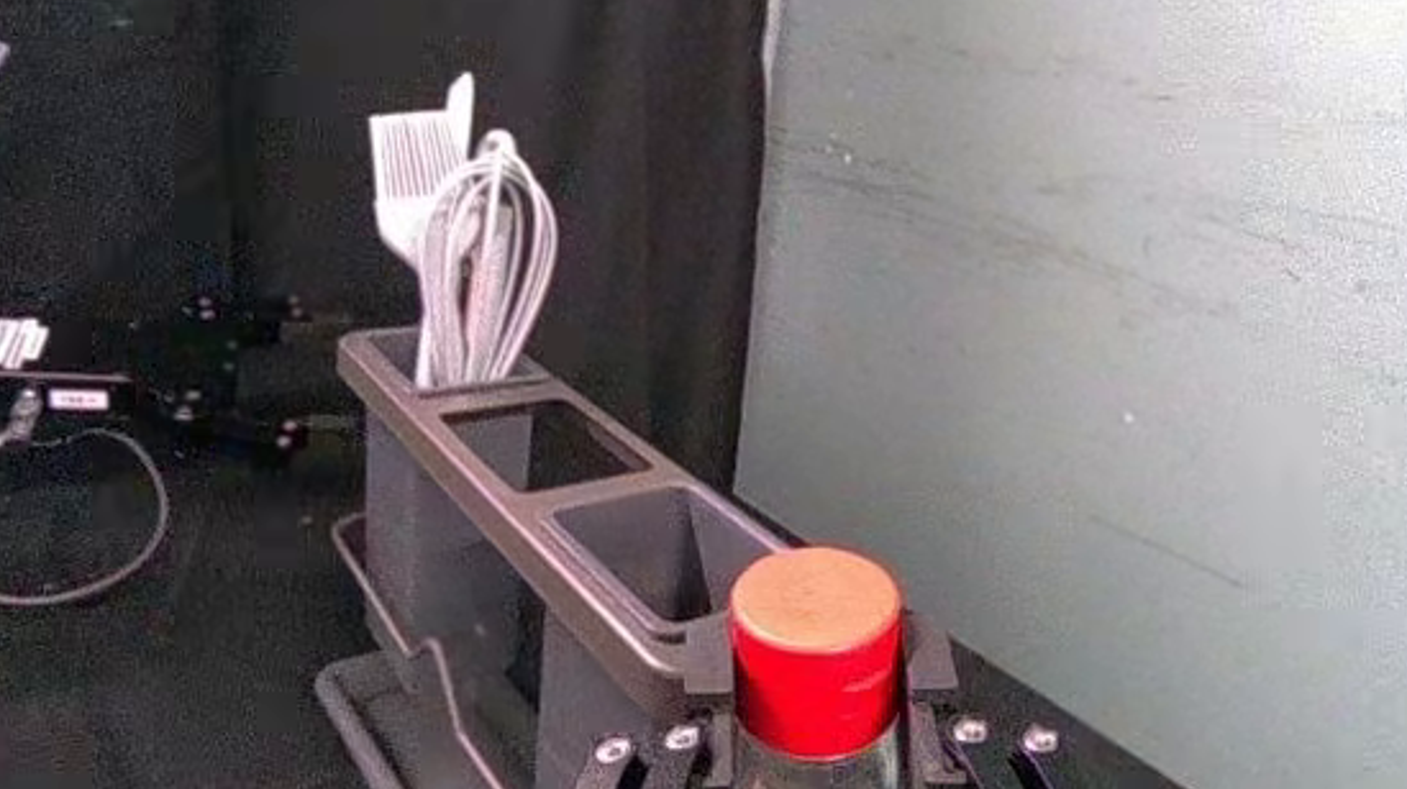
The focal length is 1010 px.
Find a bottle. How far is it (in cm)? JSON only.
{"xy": [818, 651], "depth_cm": 13.6}
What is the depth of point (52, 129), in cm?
75.8
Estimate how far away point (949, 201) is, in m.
0.86
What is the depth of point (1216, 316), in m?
0.70
